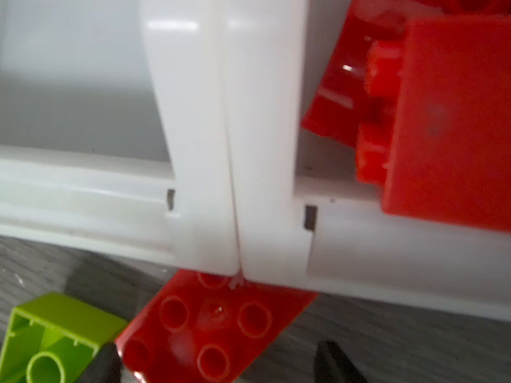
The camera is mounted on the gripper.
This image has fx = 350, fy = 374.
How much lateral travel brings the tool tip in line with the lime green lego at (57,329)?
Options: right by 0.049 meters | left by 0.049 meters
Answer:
left by 0.049 meters
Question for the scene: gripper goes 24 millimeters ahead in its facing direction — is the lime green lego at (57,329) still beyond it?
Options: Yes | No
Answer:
No
